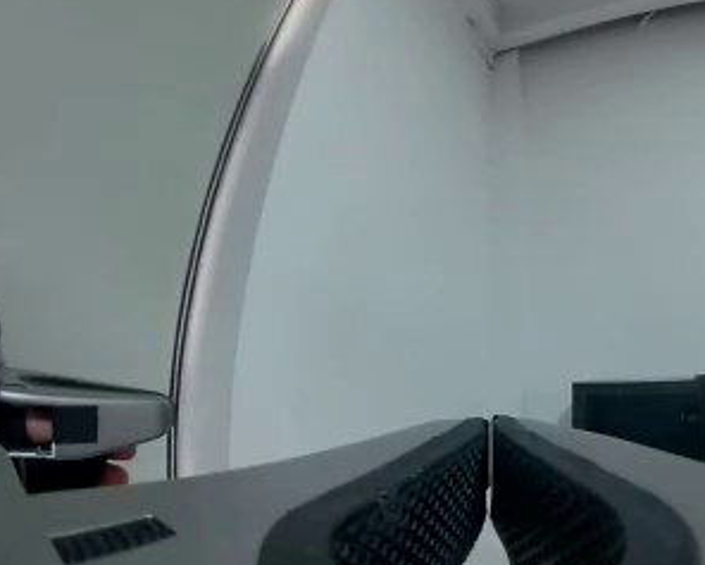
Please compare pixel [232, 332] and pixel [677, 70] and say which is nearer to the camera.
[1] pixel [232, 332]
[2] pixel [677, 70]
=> 1
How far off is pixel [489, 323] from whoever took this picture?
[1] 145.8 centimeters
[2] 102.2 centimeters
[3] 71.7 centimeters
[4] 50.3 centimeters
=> 1
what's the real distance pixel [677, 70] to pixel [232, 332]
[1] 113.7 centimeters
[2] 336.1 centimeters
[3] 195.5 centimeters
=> 3
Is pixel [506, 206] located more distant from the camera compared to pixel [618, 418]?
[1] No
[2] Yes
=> 2
